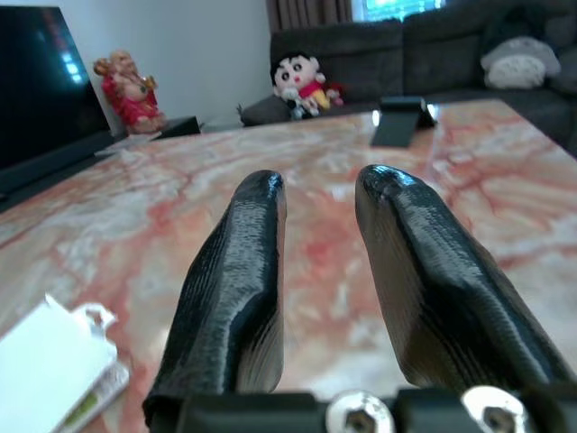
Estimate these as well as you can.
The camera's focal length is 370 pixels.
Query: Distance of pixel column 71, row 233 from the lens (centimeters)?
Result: Estimated at 52 centimeters.
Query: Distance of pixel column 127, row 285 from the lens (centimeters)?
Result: Estimated at 37 centimeters.
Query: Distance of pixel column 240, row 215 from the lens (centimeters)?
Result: Estimated at 7 centimeters.
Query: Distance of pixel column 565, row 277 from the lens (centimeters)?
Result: Estimated at 26 centimeters.
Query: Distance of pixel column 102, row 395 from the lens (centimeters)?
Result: Estimated at 24 centimeters.
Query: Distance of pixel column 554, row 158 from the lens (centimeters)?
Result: Estimated at 43 centimeters.
